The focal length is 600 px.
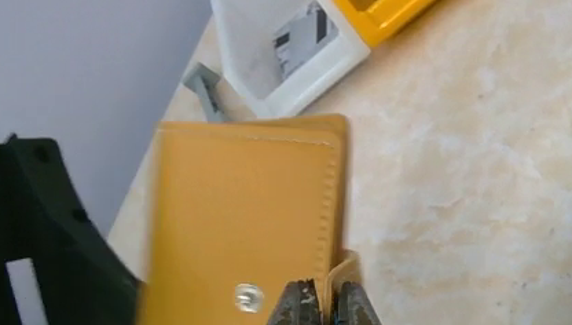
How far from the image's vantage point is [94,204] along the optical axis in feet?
2.62

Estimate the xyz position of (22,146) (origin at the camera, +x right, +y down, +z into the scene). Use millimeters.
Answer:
(-102, -6, 243)

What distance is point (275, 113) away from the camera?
553 mm

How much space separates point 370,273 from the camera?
0.44 meters

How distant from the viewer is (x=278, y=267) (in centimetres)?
17.1

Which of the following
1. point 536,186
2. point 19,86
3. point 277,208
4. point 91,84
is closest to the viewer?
point 277,208

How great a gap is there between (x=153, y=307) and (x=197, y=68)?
538 mm

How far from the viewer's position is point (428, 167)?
1.465 feet

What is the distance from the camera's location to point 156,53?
836 millimetres

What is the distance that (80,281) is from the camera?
22.8 cm

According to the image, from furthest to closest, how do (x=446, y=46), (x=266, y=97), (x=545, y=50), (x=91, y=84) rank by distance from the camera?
1. (x=91, y=84)
2. (x=266, y=97)
3. (x=446, y=46)
4. (x=545, y=50)

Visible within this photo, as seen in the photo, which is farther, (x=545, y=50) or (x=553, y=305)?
(x=545, y=50)

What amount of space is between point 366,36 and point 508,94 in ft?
0.45

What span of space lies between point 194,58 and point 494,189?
19.49 inches

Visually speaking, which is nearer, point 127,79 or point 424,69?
point 424,69

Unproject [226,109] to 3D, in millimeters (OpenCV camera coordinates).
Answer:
(-65, -58, 679)

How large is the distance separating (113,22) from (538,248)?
62.4cm

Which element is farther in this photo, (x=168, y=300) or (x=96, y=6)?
(x=96, y=6)

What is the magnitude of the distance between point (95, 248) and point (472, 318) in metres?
0.24

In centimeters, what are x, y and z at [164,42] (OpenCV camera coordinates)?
(-16.2, -16.1, 84.3)

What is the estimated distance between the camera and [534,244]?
36.0cm

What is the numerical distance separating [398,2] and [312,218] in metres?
0.37

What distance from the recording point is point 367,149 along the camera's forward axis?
1.645 feet
